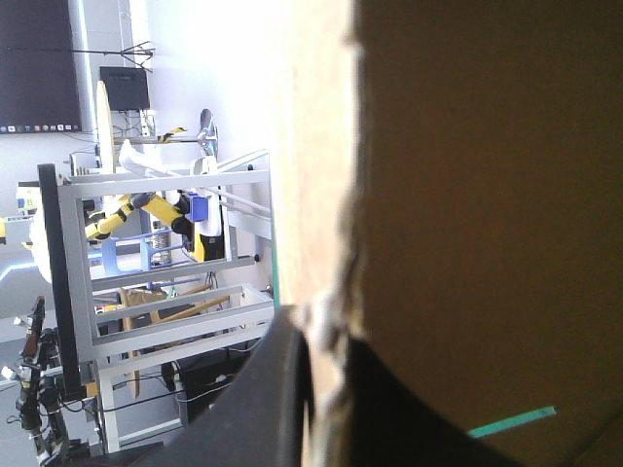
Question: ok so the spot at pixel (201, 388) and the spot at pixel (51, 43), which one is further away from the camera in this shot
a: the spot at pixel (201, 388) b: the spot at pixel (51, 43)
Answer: b: the spot at pixel (51, 43)

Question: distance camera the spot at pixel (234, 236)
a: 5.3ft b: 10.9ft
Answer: b: 10.9ft

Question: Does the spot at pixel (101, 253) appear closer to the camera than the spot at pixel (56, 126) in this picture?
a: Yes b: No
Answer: a: Yes

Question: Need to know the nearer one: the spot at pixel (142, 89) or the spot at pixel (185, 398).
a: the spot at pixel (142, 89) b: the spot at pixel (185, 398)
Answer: b: the spot at pixel (185, 398)

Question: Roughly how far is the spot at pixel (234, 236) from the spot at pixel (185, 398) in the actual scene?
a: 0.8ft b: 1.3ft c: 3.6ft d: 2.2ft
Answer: c: 3.6ft

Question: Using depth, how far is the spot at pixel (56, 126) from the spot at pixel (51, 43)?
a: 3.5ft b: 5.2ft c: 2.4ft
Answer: c: 2.4ft

